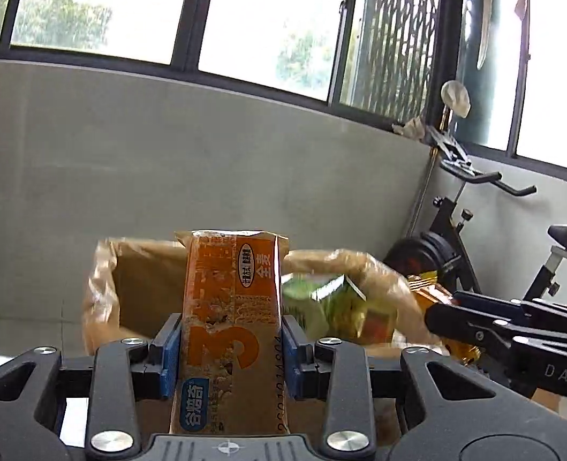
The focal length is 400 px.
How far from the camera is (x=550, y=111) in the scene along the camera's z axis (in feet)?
5.295

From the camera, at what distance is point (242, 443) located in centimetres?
6.0

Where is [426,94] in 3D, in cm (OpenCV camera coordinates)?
(87.6, -80.0, 219.9)

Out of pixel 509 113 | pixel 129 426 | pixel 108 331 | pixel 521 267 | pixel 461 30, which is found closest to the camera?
pixel 129 426

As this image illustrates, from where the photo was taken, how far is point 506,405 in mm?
67

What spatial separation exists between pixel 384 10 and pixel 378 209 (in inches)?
44.05

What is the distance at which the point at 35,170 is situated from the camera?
3.922 ft

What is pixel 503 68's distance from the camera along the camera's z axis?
1.827 metres

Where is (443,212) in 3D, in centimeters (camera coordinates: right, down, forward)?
(72.2, -7.8, 170.2)

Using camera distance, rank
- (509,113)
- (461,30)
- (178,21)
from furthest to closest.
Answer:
1. (461,30)
2. (509,113)
3. (178,21)

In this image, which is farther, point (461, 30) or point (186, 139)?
point (461, 30)

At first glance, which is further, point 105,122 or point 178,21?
point 178,21

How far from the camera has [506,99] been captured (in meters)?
1.828

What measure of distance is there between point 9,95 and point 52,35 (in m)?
0.309

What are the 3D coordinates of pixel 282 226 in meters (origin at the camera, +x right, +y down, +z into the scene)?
(-0.005, -0.019, 1.757)

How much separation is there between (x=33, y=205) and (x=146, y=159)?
0.450 meters

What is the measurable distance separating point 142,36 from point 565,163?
77.11 inches

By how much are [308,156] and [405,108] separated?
0.850 meters

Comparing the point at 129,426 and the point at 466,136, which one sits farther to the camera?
the point at 466,136

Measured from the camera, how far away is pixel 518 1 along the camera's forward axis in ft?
2.663

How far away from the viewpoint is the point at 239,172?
5.191 ft

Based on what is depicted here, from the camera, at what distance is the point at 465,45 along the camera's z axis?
206.9cm

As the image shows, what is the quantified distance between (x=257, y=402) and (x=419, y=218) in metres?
2.113
